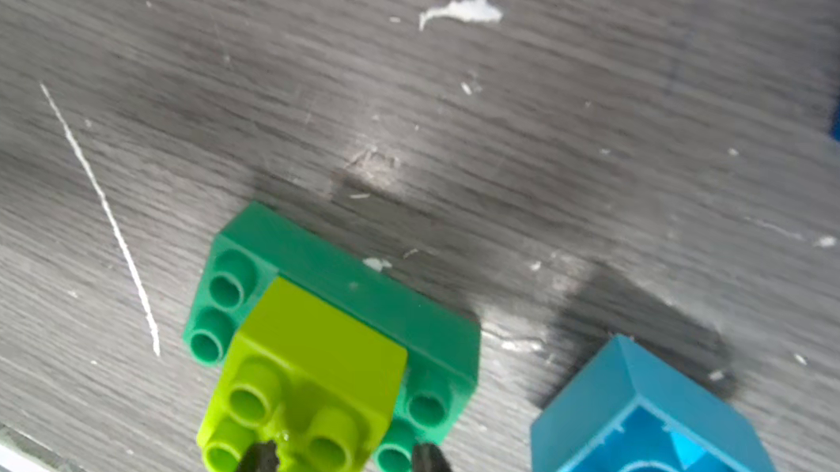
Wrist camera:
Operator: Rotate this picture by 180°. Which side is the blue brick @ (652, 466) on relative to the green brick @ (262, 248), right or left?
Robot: Left
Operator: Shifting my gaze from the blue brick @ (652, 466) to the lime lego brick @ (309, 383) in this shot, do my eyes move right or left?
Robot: Left
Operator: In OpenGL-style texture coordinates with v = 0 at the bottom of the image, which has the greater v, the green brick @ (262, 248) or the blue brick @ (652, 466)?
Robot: The green brick
